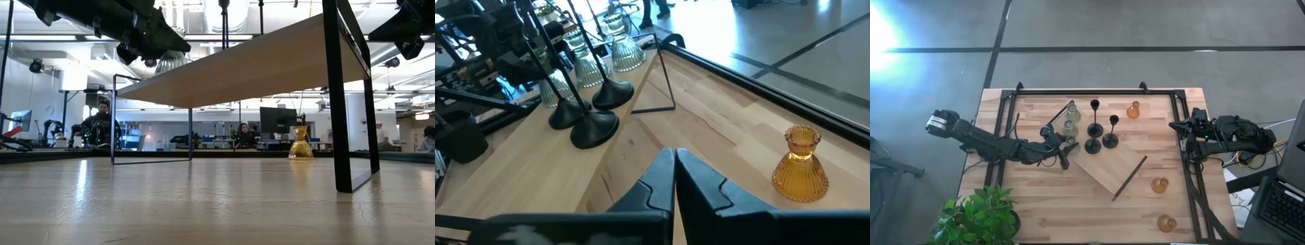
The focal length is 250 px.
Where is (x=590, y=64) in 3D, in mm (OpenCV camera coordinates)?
(-111, -103, 454)

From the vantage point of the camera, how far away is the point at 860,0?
2.549 meters

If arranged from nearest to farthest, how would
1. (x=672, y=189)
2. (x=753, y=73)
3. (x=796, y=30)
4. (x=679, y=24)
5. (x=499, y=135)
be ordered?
(x=672, y=189)
(x=499, y=135)
(x=753, y=73)
(x=796, y=30)
(x=679, y=24)

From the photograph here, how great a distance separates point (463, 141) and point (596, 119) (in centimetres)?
51.3

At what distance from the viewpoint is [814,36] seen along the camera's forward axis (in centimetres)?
230.1

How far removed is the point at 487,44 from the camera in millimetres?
428

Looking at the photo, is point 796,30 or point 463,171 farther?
point 796,30

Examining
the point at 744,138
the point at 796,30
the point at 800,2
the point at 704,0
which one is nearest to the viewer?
the point at 744,138

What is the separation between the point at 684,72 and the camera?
0.703 meters

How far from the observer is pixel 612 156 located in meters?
0.516

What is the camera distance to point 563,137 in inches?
13.88

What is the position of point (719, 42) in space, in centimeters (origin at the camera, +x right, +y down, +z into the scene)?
(74.1, -87.2, 275.6)

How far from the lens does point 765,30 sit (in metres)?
2.662

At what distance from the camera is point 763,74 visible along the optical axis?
206.4cm

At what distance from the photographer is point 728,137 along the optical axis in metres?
0.461

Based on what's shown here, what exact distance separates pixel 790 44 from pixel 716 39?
0.800 metres

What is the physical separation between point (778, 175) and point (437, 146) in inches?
29.61

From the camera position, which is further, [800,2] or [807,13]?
[800,2]

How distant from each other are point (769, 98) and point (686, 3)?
4.225m

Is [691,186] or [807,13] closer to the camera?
[691,186]

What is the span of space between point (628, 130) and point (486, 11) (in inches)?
13.30

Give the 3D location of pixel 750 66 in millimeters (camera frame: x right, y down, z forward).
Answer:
(864, -497, 2216)

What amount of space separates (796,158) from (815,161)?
0.030 metres
